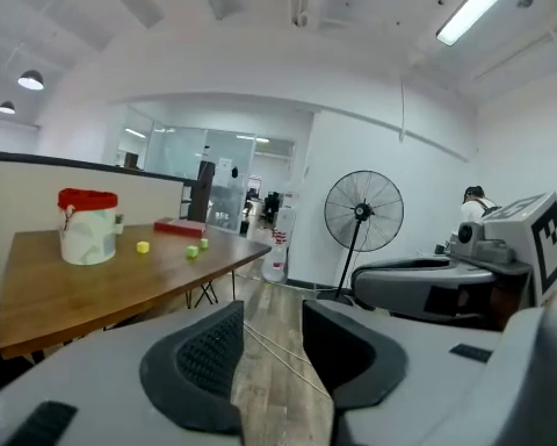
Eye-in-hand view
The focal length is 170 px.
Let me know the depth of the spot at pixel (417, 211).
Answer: 184 centimetres
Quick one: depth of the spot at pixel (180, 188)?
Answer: 141 centimetres
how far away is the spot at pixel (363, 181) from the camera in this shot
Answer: 157 centimetres
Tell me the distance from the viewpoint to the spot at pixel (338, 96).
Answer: 171 centimetres
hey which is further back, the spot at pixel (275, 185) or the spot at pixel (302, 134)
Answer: The spot at pixel (275, 185)
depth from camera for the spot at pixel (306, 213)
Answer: 198 centimetres
